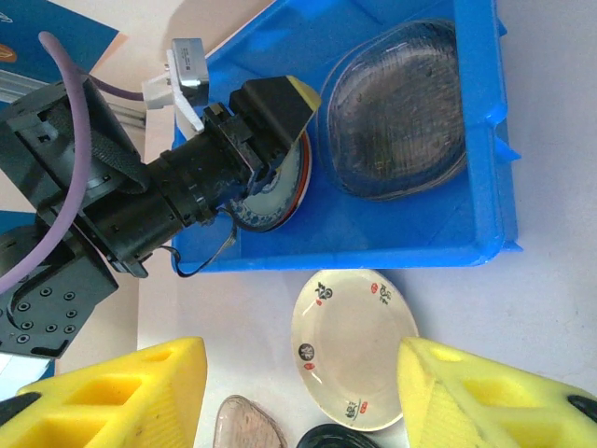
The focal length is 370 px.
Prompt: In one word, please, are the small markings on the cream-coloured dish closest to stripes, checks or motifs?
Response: Motifs

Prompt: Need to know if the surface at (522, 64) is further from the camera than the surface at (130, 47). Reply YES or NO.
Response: NO.

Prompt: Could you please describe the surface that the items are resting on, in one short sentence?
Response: The items are resting on a flat, pale whitish surface.

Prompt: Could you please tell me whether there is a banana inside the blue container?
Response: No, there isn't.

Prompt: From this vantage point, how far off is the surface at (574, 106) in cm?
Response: 24.2

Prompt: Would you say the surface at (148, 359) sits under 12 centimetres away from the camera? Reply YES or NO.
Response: YES.

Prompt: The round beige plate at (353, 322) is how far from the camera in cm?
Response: 35.6

